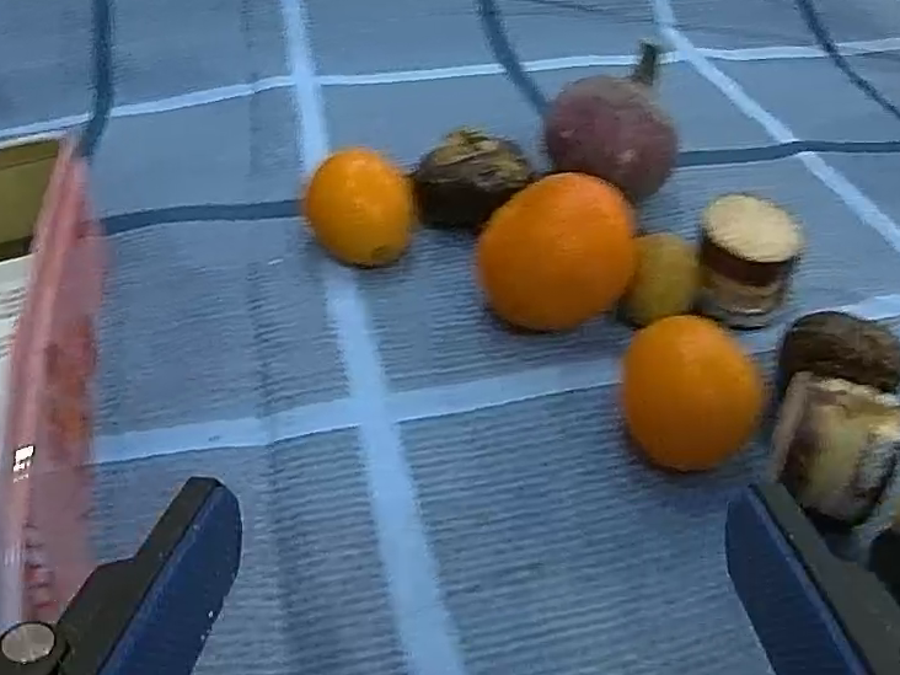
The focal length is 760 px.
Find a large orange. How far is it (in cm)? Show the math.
Location: (556, 253)
Edge pixels: (484, 293), (632, 213)
Apparent size = sqrt((632 - 484)^2 + (293 - 213)^2) = 168 px
Physical size ≈ 4.8 cm
Depth = focal length * physical size / apparent size = 760 * 4.8 / 168 = 21.7 cm
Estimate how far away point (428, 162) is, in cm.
26.0
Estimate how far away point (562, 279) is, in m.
0.206
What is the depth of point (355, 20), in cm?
37.8
